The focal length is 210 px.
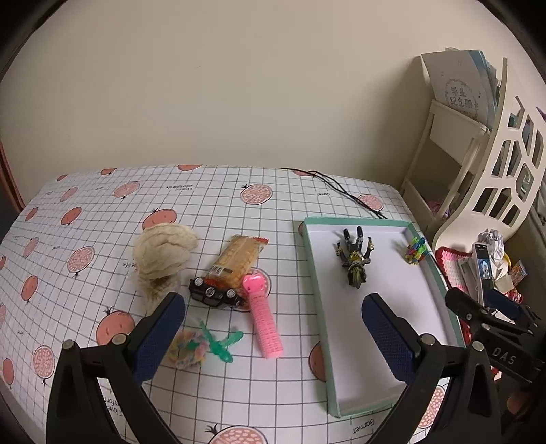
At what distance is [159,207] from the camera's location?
0.372 metres

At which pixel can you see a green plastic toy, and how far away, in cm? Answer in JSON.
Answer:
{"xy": [220, 345], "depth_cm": 20.7}

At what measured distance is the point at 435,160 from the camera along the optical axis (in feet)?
1.587

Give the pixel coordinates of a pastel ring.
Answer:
(188, 348)

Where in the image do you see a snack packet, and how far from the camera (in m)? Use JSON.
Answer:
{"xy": [239, 256], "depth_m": 0.275}

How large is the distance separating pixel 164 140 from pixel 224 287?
48.5 cm

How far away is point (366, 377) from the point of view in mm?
193

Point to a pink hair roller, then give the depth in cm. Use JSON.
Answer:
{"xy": [263, 318], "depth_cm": 22.3}

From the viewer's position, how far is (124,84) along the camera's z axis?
360 mm

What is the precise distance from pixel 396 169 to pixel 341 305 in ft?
1.650

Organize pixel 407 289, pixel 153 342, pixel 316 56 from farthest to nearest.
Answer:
pixel 316 56, pixel 407 289, pixel 153 342

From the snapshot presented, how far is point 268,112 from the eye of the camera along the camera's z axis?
459 millimetres

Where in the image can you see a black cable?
[338, 190]

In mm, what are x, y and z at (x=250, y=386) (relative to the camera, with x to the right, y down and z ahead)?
(-23, 165, 186)

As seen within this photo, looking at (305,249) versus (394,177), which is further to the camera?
(394,177)

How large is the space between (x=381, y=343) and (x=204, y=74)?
1.884ft

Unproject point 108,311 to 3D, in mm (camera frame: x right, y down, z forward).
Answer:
(-234, 108, 217)

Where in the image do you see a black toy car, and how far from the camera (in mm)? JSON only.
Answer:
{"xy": [217, 292], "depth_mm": 234}

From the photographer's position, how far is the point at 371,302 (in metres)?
0.097

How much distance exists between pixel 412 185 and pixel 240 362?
2.031ft

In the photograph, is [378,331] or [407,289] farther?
[407,289]

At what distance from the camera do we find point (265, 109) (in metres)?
0.452

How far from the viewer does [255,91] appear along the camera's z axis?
1.375 feet
